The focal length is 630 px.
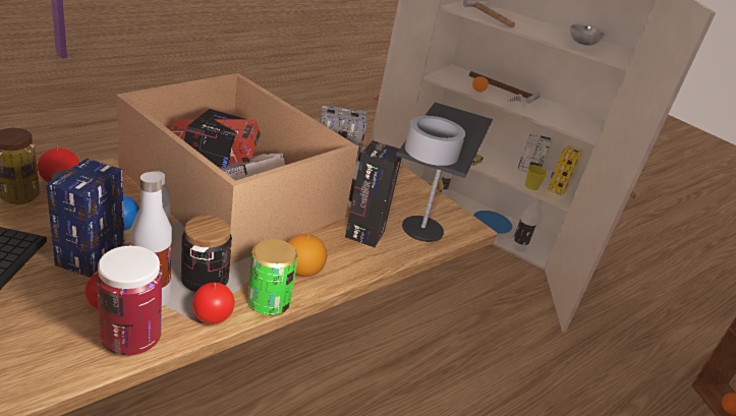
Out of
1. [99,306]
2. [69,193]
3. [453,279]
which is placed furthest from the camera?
[453,279]

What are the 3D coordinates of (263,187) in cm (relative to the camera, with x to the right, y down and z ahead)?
(-18.4, -3.6, 109.4)

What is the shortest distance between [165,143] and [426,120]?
0.49 m

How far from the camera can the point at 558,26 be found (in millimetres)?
2719

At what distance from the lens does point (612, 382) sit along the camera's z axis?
2.35 meters

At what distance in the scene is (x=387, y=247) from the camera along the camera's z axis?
1.26 meters

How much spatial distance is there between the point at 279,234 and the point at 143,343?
35.7 centimetres

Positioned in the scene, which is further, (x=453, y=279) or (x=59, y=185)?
(x=453, y=279)

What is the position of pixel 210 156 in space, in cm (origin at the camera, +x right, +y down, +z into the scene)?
(-31.2, -10.3, 123.1)

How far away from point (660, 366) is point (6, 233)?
2.32 m

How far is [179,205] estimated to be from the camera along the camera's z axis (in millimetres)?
1192

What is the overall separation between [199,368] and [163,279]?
3.823ft

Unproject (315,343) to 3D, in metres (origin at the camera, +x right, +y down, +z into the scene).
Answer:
(-0.189, 0.483, 2.240)

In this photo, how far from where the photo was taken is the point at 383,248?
4.133ft

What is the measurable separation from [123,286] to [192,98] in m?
0.64

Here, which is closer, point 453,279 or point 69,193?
point 69,193

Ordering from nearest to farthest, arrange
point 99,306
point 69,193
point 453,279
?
point 99,306 < point 69,193 < point 453,279

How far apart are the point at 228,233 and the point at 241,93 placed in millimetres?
520

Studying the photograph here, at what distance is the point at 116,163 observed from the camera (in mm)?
1347

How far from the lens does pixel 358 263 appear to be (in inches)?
47.39

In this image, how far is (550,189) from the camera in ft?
9.24

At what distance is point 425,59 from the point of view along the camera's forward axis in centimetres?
278.2

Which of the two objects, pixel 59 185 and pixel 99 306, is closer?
pixel 99 306
